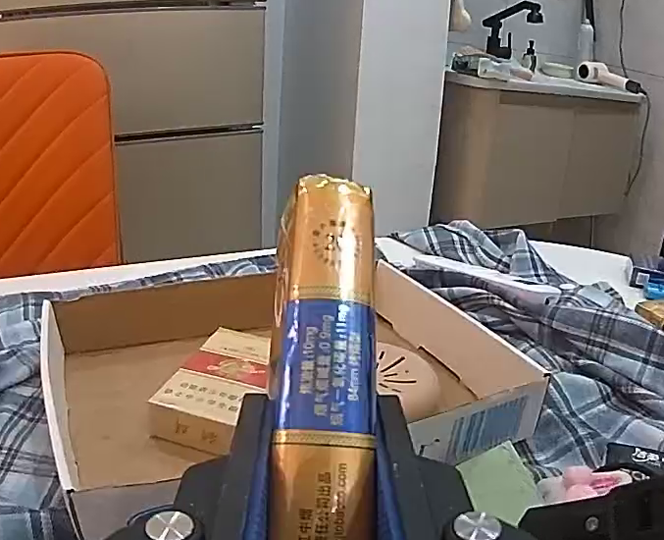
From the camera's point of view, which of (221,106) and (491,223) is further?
(491,223)

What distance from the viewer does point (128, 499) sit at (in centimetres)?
20.9

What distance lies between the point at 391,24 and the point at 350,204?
1.282 meters

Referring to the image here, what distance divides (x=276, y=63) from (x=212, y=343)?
146.8 centimetres

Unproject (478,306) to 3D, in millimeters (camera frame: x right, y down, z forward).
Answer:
(111, 28, 448)

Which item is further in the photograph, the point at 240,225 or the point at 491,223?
the point at 491,223

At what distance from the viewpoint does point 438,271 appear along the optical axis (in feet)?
1.586

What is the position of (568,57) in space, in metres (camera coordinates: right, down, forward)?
(0.908, -0.804, 2.078)

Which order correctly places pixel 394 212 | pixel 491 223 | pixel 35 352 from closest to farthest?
pixel 35 352 < pixel 394 212 < pixel 491 223

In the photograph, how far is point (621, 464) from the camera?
10.58 inches

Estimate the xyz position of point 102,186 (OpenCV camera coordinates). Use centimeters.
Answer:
(-24.6, -9.0, 61.1)

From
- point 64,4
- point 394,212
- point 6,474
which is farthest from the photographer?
point 394,212

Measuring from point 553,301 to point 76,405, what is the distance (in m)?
0.341

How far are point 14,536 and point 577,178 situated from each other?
71.49 inches

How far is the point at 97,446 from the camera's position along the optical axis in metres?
0.284

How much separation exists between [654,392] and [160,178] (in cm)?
97.7

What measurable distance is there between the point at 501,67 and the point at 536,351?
1.203 metres

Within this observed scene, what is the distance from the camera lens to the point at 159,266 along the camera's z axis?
516 millimetres

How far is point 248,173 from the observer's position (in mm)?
1200

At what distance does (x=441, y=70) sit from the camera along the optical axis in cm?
139.3

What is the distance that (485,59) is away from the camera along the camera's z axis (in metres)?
1.396

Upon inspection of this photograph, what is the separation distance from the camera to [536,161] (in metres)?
1.626

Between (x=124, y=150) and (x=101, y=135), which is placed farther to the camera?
(x=124, y=150)
